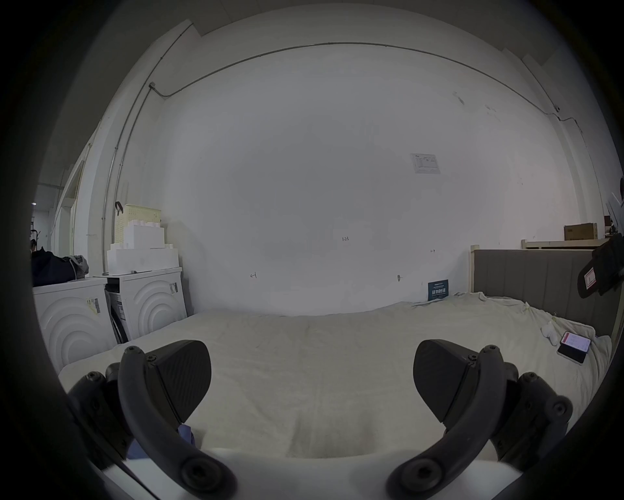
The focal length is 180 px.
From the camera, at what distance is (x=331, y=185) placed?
1.184 meters

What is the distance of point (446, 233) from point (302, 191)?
107.0cm

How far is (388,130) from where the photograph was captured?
1.127 m

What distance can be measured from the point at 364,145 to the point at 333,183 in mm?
380

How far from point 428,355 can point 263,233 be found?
1.243 meters

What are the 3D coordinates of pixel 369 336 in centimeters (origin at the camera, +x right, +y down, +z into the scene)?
(25.1, 37.7, 73.0)

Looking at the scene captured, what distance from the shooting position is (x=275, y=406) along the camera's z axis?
0.363 metres

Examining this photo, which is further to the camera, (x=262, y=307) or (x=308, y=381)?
(x=262, y=307)

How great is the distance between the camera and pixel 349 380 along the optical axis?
0.457 metres

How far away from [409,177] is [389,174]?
0.148 metres

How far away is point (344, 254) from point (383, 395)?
887mm

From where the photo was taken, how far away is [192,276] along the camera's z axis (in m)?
1.316

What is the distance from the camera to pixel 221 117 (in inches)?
50.59

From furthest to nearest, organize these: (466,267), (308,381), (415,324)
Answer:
(466,267), (415,324), (308,381)

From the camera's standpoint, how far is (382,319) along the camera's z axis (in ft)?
2.951

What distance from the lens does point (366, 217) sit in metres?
1.160

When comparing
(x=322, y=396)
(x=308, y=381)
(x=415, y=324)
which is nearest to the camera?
(x=322, y=396)

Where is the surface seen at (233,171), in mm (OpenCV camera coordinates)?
(-618, -619, 1266)

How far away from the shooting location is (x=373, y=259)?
1155mm

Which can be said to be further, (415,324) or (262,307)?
(262,307)

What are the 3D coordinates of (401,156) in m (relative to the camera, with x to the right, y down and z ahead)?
(0.643, -0.681, 1.123)

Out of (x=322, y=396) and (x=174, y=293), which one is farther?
(x=174, y=293)

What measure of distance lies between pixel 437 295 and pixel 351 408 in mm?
1100
